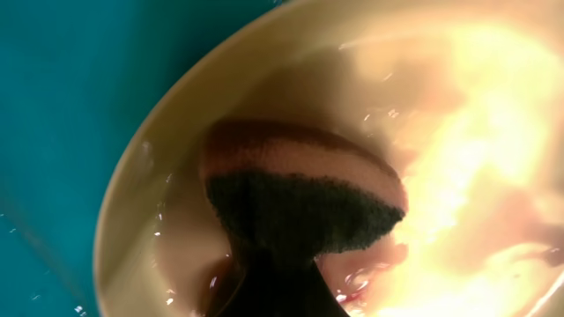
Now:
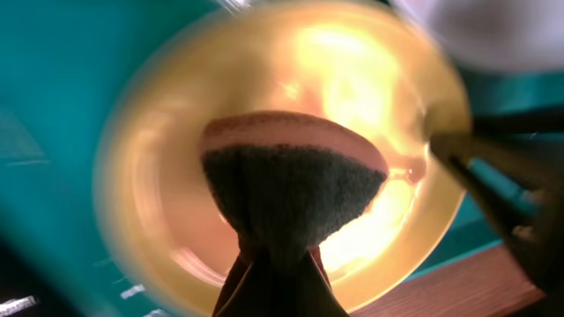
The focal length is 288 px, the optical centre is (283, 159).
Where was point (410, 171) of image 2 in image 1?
[555, 249]
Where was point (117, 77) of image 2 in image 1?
[144, 93]
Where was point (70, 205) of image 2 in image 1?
[74, 260]
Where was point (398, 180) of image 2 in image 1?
[533, 260]
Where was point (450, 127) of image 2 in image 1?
out of view
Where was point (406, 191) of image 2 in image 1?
[542, 275]
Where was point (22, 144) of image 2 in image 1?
[14, 180]
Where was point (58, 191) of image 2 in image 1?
[59, 242]
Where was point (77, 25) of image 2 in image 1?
[92, 16]
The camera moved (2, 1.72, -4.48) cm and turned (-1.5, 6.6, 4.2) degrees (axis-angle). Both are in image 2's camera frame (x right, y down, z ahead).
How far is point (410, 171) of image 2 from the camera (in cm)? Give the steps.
In image 1: (555, 249)
Lens distortion: small
Corrected for the turn = (555, 249) rotated by (1.5, -6.6, -4.2) degrees = (502, 216)
Parallax in x = 502 − 410 = 92 px
Pixels from centre = 502 − 283 = 219 px
Depth = (focal length × move right − pixels from centre × move ahead) ÷ parallax = (288 × 2 − 219 × (-4.48)) ÷ 92 = (576 − (-981.12)) ÷ 92 = 1557.12 ÷ 92 = 16.9 cm
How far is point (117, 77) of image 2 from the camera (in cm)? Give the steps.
In image 1: (144, 93)
Lens distortion: small
Corrected for the turn = (144, 93) rotated by (1.5, -6.6, -4.2) degrees = (94, 93)
Parallax in x = 94 − 117 = -23 px
Pixels from centre = 94 − 283 = -189 px
Depth = (focal length × move right − pixels from centre × move ahead) ÷ parallax = (288 × 2 − (-189) × (-4.48)) ÷ (-23) = (576 − 846.72) ÷ (-23) = -270.72 ÷ (-23) = 11.8 cm
